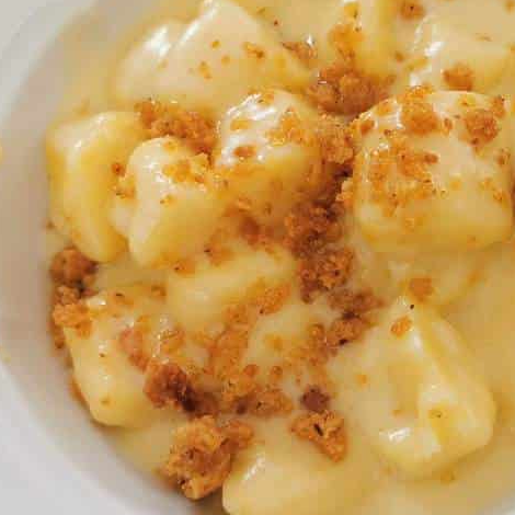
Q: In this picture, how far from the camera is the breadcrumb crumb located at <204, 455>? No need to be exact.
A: approx. 32 cm
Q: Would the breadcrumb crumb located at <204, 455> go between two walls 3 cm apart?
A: yes
